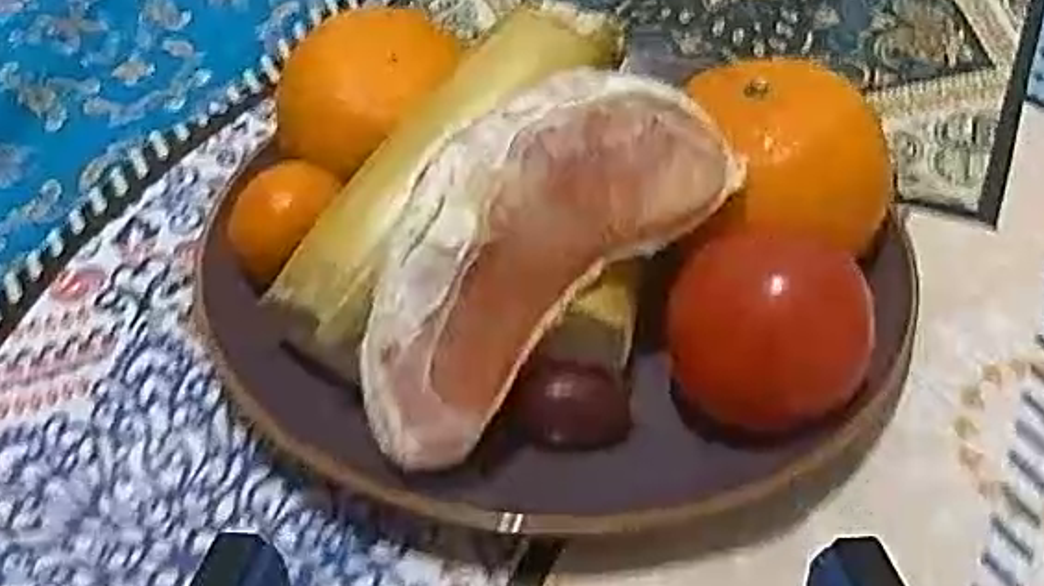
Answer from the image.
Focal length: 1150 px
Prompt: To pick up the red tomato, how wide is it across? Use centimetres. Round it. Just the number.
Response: 5

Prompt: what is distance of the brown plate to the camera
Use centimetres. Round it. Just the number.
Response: 26

